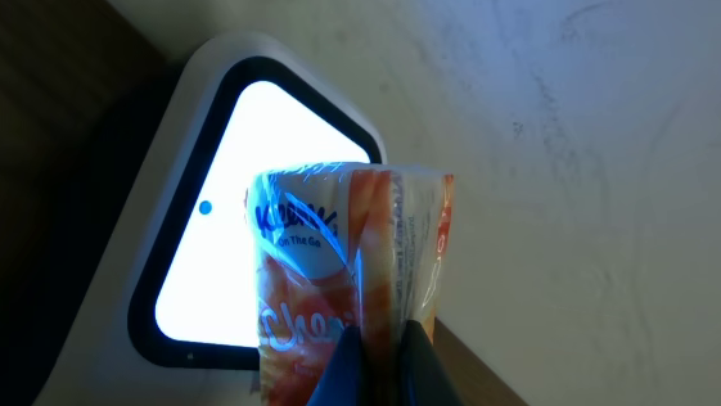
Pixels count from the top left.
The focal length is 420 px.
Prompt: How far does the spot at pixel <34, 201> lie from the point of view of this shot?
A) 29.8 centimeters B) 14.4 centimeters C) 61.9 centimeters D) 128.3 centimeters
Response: B)

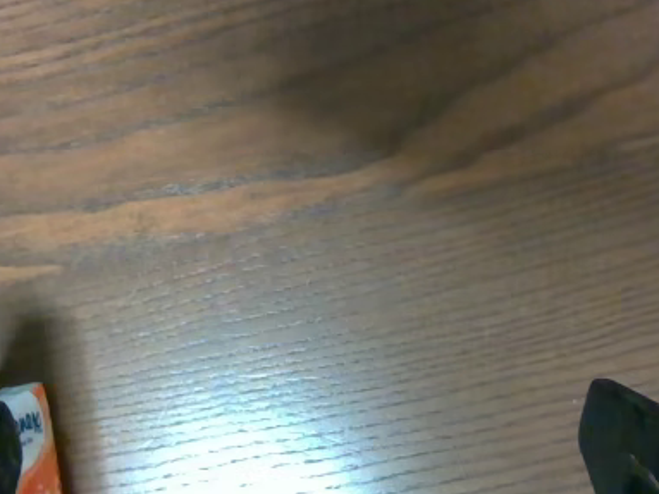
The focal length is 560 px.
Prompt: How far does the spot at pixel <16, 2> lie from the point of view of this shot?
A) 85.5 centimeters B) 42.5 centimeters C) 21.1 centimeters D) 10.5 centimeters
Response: C)

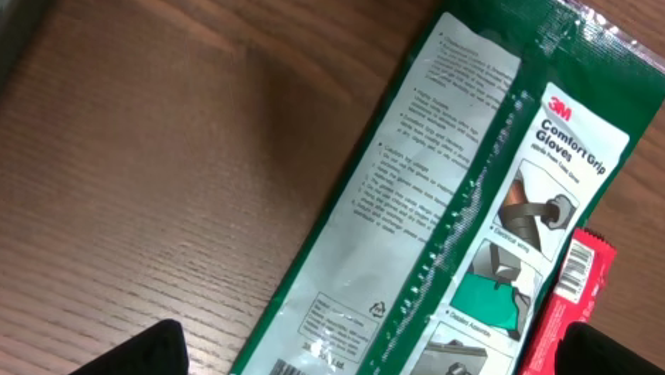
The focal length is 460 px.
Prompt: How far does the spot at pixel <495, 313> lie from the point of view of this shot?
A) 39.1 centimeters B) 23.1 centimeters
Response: B)

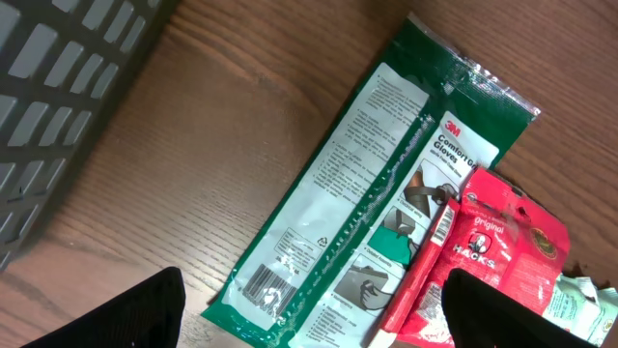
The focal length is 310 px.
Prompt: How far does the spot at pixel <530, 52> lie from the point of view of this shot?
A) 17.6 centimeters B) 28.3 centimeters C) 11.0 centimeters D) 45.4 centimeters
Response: B)

